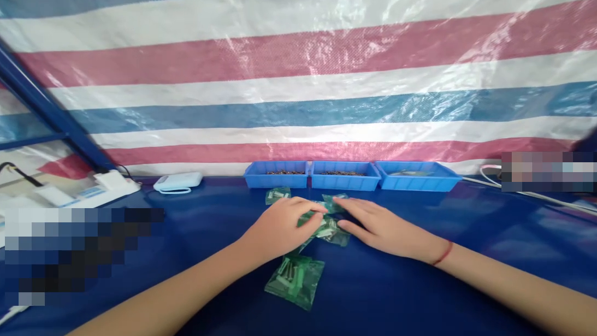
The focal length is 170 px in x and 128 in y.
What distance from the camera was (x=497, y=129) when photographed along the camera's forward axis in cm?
38.7

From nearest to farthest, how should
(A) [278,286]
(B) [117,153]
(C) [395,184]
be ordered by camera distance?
(A) [278,286] < (C) [395,184] < (B) [117,153]

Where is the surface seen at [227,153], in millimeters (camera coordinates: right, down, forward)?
(-204, -56, 490)

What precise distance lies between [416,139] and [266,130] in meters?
0.366

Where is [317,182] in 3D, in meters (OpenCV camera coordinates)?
(0.043, 0.044, 0.386)

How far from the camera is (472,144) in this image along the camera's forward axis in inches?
16.63

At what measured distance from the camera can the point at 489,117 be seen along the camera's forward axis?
0.383 meters

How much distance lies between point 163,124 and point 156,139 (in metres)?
0.067

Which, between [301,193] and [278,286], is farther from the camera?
[301,193]

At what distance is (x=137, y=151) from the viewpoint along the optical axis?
48.2 centimetres

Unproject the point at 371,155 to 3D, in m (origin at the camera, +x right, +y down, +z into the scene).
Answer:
(0.188, -0.043, 0.457)

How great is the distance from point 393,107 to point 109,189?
67.5 centimetres

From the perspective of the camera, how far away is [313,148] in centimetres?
47.6

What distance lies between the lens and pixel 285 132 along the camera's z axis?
0.450 meters

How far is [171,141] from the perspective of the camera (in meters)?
0.475

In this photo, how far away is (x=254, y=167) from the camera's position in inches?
17.99

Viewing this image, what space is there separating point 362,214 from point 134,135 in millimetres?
606

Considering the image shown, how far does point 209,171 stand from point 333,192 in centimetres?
37.7

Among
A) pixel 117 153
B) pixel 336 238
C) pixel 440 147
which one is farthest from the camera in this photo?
pixel 117 153

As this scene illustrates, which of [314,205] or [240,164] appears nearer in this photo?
[314,205]

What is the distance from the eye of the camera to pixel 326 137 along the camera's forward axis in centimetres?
45.9

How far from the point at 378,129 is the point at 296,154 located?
0.712 feet
